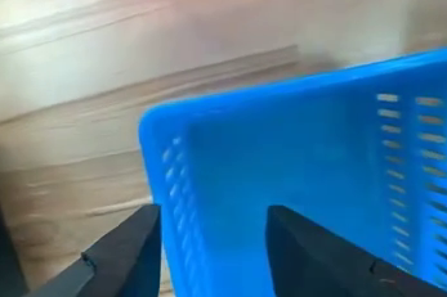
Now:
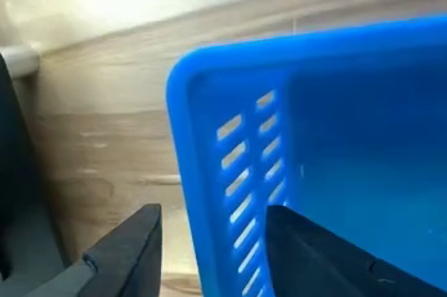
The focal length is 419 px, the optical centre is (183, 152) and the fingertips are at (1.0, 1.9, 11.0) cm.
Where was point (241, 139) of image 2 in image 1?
[172, 164]
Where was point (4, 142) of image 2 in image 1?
out of view
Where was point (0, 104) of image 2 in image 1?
out of view
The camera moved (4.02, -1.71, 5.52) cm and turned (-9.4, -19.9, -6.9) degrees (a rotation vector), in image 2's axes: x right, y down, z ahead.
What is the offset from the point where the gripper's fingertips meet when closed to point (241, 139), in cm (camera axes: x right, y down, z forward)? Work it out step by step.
Same point in image 1: (172, 164)
Lens distortion: small
With the camera's turn undone = (172, 164) rotated by (9.4, 19.9, 6.9) degrees = (326, 101)
Parallax in x = 326 − 241 = 85 px
Pixels from centre = 326 − 183 = 143 px
Depth = (focal length × move right − pixels from centre × move ahead) / parallax = (419 × 4.02 − 143 × 5.52) / 85 = (1684.38 − 789.36) / 85 = 895.02 / 85 = 10.5 cm
Right of the camera = (x − centre x) × depth / focal length = (241 − 183) × 10.5 / 419 = 1.5 cm
Down from the camera = (y − centre y) × depth / focal length = (139 − 152) × 10.5 / 419 = -0.3 cm
Offset = (right, down, depth) − fingertips = (1.5, -0.3, 10.5) − (1.0, 1.9, 11.0) = (0.5, -2.2, -0.5) cm
Between the fingers? no
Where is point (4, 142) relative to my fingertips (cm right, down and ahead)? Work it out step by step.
Same point in image 1: out of view, so can't triangulate
Depth by eye ≈ 15.4 cm
Right of the camera = (x − centre x) × depth / focal length = (4 − 183) × 15.4 / 419 = -6.6 cm
Down from the camera = (y − centre y) × depth / focal length = (142 − 152) × 15.4 / 419 = -0.4 cm
Offset = (right, down, depth) − fingertips = (-6.6, -0.4, 15.4) − (1.0, 1.9, 11.0) = (-7.6, -2.3, 4.4) cm
Between the fingers? no
